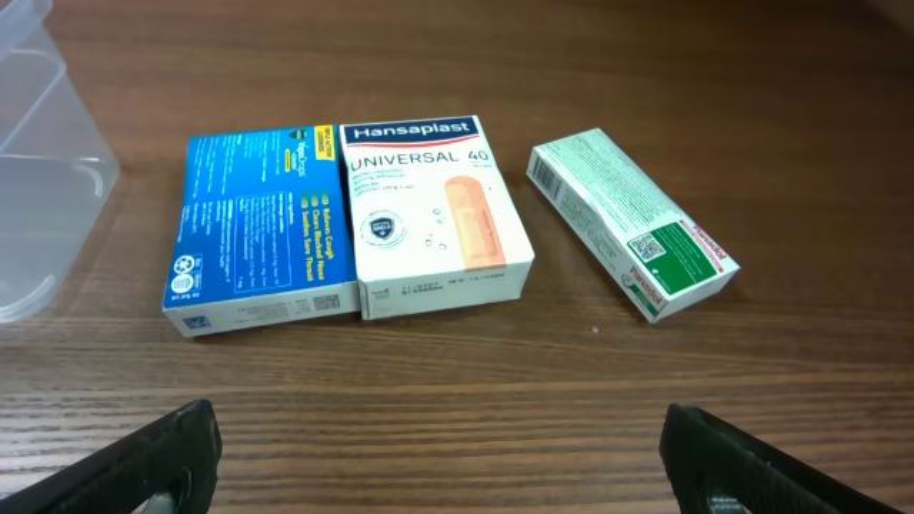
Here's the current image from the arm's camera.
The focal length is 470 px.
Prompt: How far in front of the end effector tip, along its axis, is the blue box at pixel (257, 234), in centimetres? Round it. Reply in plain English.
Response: In the pointing direction, the distance still to close between the jaws and the blue box at pixel (257, 234) is 13 centimetres.

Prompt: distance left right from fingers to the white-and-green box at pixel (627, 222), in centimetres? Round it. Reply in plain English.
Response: Measured left/right from the fingertips, the white-and-green box at pixel (627, 222) sits 9 centimetres right.

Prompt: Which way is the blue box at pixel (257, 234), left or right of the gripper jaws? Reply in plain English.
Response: Compared with the jaws, the blue box at pixel (257, 234) is off to the left.

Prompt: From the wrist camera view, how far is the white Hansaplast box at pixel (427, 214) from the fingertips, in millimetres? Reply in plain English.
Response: The distance separating the white Hansaplast box at pixel (427, 214) from the fingertips is 135 millimetres.

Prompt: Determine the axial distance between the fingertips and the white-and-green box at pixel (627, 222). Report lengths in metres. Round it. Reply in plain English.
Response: Along the gripper's pointing direction, the white-and-green box at pixel (627, 222) lies ahead of the fingertips by 0.16 metres.

